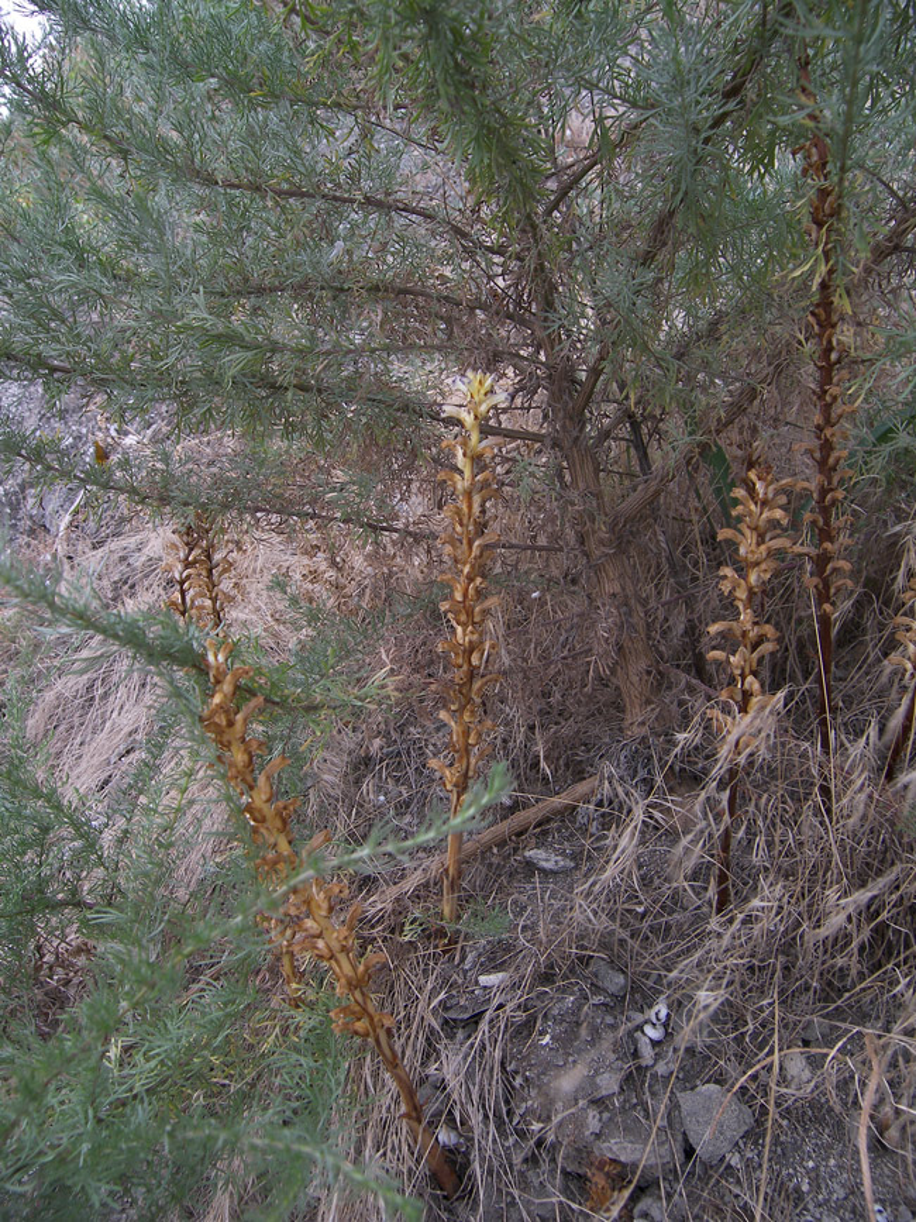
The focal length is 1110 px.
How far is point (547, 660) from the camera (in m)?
1.067
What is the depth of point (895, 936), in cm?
84.9
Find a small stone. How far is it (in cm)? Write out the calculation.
Position in the image: (713, 1121)
Edges: (696, 1088), (729, 1150)
Span in pixels = sqrt((729 - 696)^2 + (1150 - 1088)^2) = 70 px
Actual span: about 4.8 cm
Depth = focal length * actual span / span in pixels = 1110 * 4.8 / 70 = 76.1 cm
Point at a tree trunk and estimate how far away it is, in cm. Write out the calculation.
Position in the image: (605, 564)
Edges: (560, 369), (644, 727)
Span in pixels = sqrt((644 - 560)^2 + (727 - 369)^2) = 368 px
Actual span: about 33.0 cm
Depth = focal length * actual span / span in pixels = 1110 * 33.0 / 368 = 99.5 cm
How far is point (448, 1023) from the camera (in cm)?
87.0
